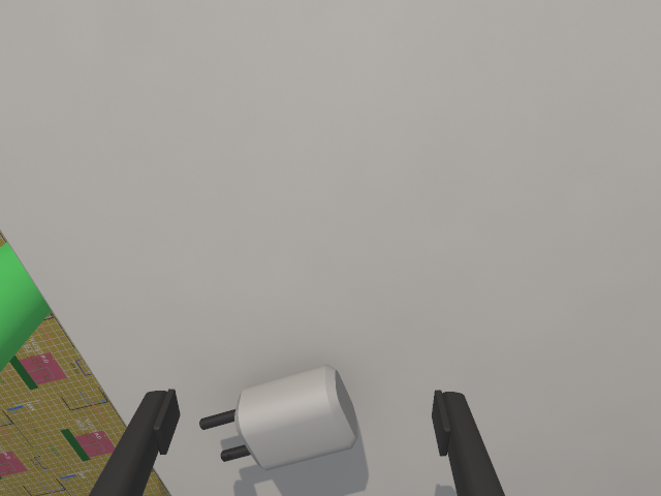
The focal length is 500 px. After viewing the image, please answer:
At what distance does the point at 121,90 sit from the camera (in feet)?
0.485

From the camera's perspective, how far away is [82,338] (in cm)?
18.9

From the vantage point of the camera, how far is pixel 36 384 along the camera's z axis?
1.160 m

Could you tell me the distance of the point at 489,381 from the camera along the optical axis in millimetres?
202

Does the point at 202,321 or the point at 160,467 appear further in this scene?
the point at 160,467

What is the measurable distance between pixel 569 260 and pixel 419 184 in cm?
6.2

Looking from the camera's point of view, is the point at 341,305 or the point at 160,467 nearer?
the point at 341,305

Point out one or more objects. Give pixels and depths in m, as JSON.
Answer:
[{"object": "charger", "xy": [291, 419], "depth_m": 0.179}]

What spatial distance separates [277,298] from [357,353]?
0.040 meters

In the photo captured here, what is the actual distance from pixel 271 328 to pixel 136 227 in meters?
0.060

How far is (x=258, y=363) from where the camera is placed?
196mm

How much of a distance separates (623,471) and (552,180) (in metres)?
0.152

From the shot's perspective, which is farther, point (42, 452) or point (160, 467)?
point (42, 452)

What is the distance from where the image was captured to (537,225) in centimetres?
17.0

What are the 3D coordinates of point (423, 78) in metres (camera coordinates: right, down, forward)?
(0.027, -0.050, 0.148)

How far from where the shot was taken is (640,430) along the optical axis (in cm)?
21.6

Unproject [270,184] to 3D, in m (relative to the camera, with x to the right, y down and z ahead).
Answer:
(-0.019, -0.020, 0.162)

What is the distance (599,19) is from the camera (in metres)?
0.141
